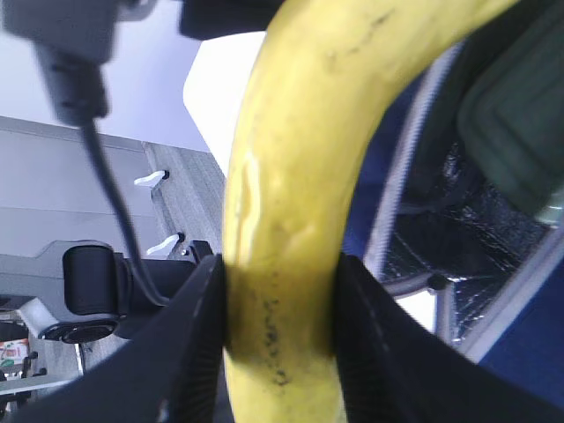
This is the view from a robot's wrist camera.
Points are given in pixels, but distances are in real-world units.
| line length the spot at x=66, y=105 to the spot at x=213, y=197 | 69 in |
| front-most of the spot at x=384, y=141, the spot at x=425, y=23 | the spot at x=425, y=23 |
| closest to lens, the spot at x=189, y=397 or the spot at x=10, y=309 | the spot at x=189, y=397 |
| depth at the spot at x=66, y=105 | 5 in |
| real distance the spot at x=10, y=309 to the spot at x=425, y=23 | 19 in |
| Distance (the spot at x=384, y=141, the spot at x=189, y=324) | 4 in |
